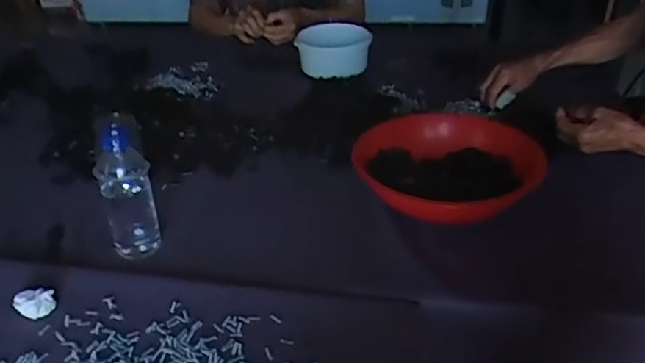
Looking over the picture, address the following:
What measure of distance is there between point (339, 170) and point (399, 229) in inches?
5.19

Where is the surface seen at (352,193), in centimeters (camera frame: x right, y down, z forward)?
(4.6, 1.8, 85.2)

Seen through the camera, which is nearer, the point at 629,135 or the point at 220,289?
the point at 220,289

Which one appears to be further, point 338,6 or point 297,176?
point 338,6

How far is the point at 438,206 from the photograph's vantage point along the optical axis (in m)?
0.68

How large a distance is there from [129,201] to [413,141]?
408 mm

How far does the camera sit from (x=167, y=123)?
0.96 meters

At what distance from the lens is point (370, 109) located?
3.361ft

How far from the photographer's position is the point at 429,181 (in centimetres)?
89.1

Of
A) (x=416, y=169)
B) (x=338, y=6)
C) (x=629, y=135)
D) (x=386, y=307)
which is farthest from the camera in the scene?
(x=338, y=6)

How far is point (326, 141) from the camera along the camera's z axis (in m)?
1.02

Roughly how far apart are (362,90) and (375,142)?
0.25 metres

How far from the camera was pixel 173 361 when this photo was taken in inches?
22.13

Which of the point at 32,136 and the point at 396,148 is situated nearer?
the point at 396,148

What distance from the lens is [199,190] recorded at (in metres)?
0.93

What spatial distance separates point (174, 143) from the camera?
3.030 ft

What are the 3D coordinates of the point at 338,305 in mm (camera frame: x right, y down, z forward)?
(18, 141, 644)

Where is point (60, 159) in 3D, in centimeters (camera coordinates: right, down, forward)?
(-44.4, -3.8, 95.4)

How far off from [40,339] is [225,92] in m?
0.72

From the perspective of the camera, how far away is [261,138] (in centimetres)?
94.1

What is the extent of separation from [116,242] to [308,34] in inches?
23.31

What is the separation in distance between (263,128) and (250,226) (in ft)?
0.56

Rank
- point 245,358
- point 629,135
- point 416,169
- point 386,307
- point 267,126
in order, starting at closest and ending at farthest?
point 245,358 → point 386,307 → point 629,135 → point 416,169 → point 267,126
